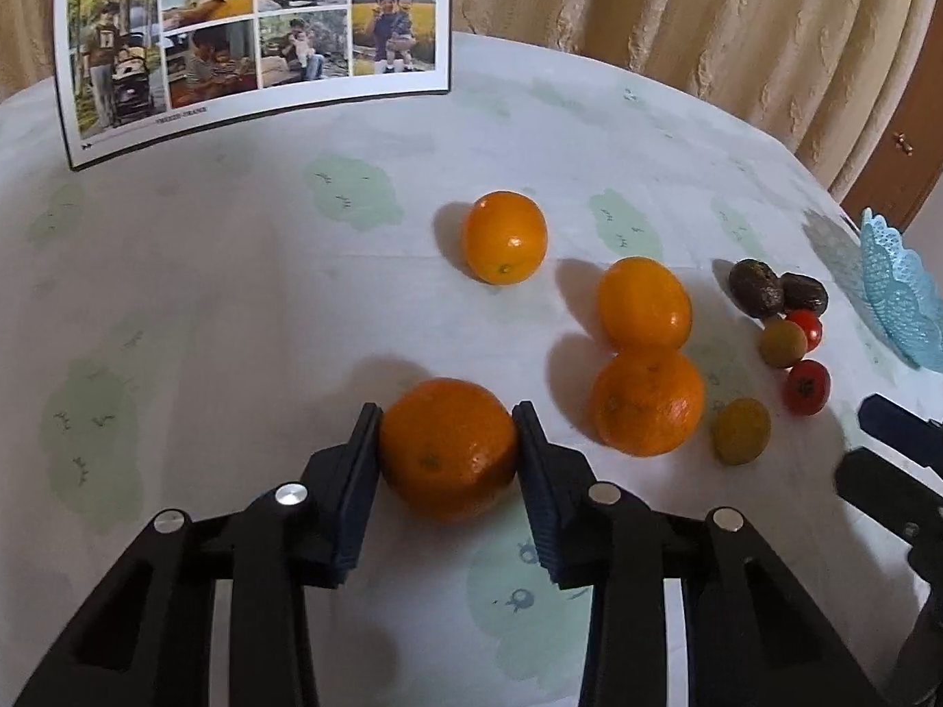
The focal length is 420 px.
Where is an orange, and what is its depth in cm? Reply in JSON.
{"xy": [448, 446], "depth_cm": 9.8}
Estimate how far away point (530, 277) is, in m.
0.185
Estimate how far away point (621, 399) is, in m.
0.123
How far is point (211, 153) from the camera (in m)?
0.214
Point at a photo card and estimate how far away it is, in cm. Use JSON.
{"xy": [253, 31], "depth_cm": 21.2}
